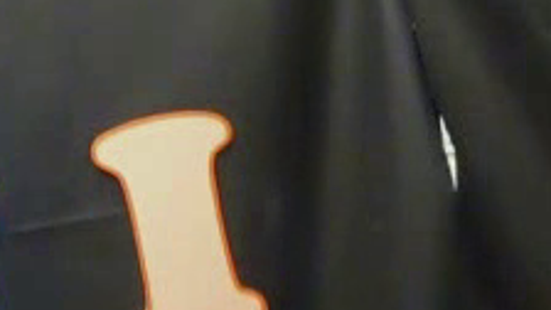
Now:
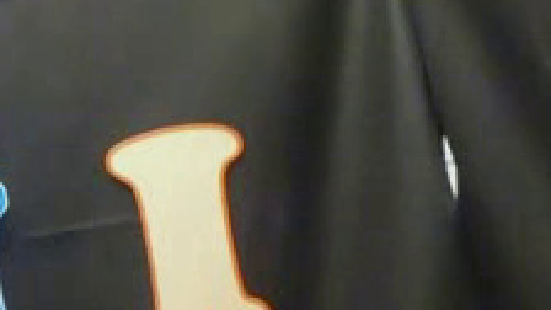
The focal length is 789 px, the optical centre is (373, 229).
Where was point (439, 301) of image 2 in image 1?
[438, 287]
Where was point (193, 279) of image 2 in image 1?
[184, 271]
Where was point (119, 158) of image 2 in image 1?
[104, 149]
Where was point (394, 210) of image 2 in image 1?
[393, 195]
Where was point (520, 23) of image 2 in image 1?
out of view
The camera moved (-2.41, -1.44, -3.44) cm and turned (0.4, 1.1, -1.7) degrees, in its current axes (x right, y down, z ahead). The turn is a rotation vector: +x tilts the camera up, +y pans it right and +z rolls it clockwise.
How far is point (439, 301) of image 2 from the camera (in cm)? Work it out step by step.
In image 1: (438, 287)
Lens distortion: too large to triangulate
Depth by eye ≈ 98.1 cm
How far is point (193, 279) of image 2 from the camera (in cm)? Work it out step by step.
In image 1: (184, 271)
Lens distortion: too large to triangulate
Depth by eye ≈ 96.9 cm
